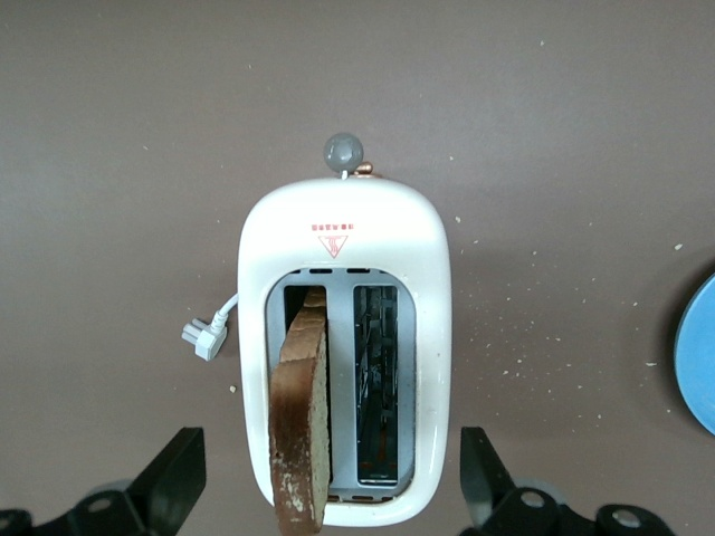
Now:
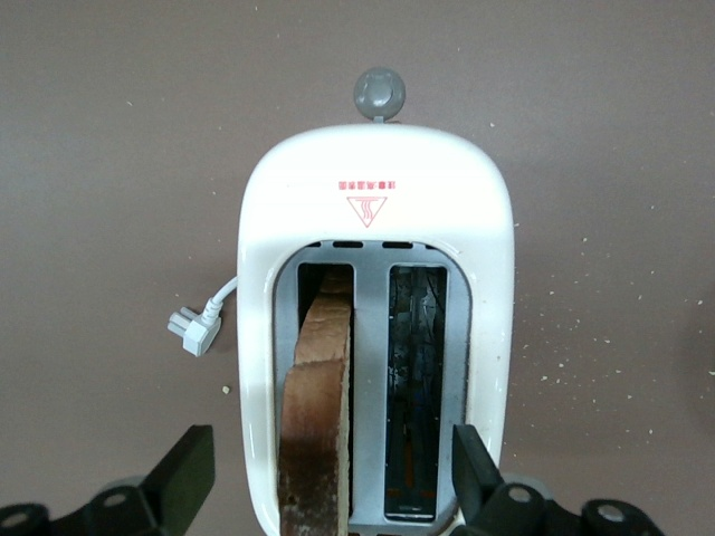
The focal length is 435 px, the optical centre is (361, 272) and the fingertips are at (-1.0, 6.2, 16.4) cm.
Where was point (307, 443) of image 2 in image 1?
[288, 416]
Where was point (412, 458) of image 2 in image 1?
[385, 438]
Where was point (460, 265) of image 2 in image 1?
[406, 285]
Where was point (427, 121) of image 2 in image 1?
[396, 156]
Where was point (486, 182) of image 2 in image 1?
[424, 221]
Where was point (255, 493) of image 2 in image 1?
[254, 454]
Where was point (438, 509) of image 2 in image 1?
[399, 475]
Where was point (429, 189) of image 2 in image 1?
[379, 228]
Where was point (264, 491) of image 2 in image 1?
[260, 453]
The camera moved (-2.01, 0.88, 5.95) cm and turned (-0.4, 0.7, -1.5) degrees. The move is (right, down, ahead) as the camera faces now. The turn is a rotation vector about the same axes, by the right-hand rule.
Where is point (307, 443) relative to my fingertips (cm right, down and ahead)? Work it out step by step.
Same point in image 1: (288, 416)
Lens distortion: small
Without the rotation = (288, 416) rotated by (0.4, -0.7, 1.5) degrees = (279, 411)
Disparity in y = 411 − 443 = -32 px
Pixels from centre = 411 − 272 = 139 px
Depth = (focal length × move down − pixels from centre × move ahead) / disparity = (435 × 0.88 − 139 × 5.95) / (-32) = (382.8 − 827.05) / (-32) = -444.25 / (-32) = 13.9 cm
Right of the camera = (x − centre x) × depth / focal length = (307 − 361) × 13.9 / 435 = -1.7 cm
Down from the camera = (y − centre y) × depth / focal length = (443 − 272) × 13.9 / 435 = 5.5 cm
From the fingertips = (right, down, depth) − fingertips = (-1.7, 5.5, 13.9) − (-1.0, 6.2, 16.4) = (-0.7, -0.7, -2.5) cm
If I closed now, would that point be between the fingertips? yes
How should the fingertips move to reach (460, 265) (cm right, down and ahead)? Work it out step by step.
Same point in image 1: (406, 285)
Lens distortion: small
Without the rotation = (406, 285) rotated by (0.4, -0.7, 1.5) degrees = (400, 283)
Disparity in x = 400 − 460 = -60 px
Pixels from centre = 400 − 361 = 39 px
Depth = (focal length × move right − pixels from centre × move ahead) / disparity = (435 × (-2.01) − 39 × 5.95) / (-60) = (-874.35 − 232.05) / (-60) = -1106.4 / (-60) = 18.4 cm
Right of the camera = (x − centre x) × depth / focal length = (460 − 361) × 18.4 / 435 = 4.2 cm
Down from the camera = (y − centre y) × depth / focal length = (265 − 272) × 18.4 / 435 = -0.3 cm
From the fingertips = (right, down, depth) − fingertips = (4.2, -0.3, 18.4) − (-1.0, 6.2, 16.4) = (5.2, -6.5, 2.0) cm
If I closed now, would that point be between the fingertips? no
